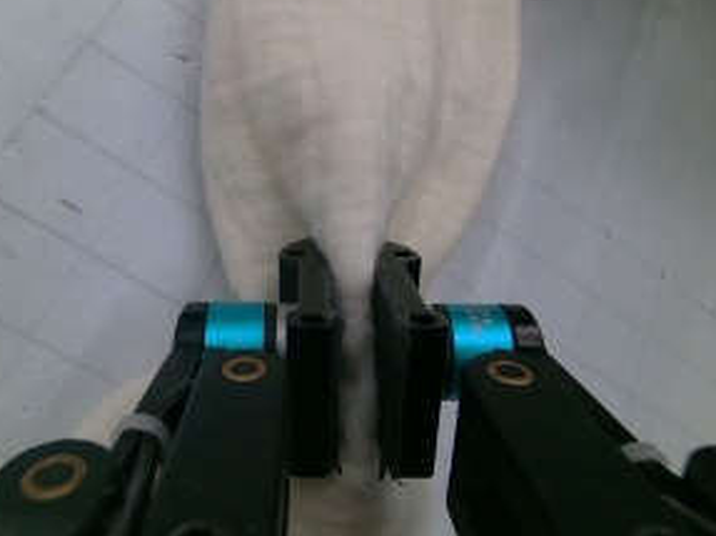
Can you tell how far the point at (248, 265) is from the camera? Roughly 93 mm.
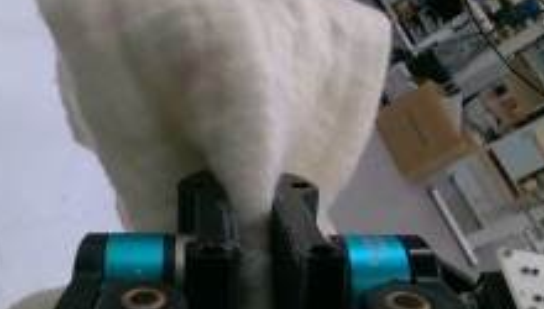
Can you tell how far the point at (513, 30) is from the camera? Roughly 4532 mm.
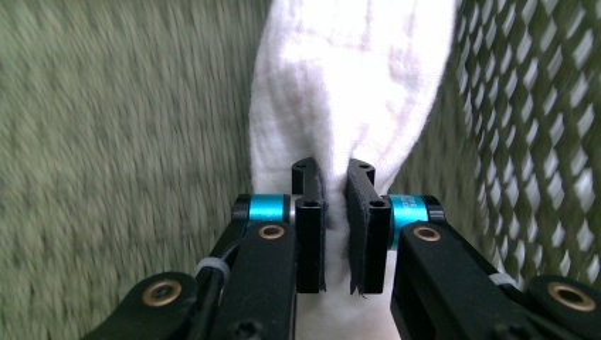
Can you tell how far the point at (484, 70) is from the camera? Roughly 144 mm.
